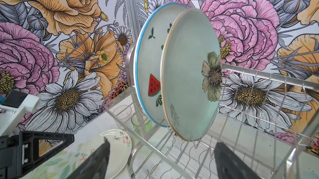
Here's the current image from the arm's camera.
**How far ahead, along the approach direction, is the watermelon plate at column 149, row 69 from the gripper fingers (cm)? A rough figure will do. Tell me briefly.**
11 centimetres along the approach axis.

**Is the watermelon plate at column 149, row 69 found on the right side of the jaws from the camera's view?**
No.

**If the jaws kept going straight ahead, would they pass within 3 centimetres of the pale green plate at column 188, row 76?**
No.

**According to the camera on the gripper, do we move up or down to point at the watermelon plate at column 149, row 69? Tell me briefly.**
Camera frame says up.

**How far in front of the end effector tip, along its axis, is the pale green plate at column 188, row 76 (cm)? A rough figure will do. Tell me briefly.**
13 centimetres more.

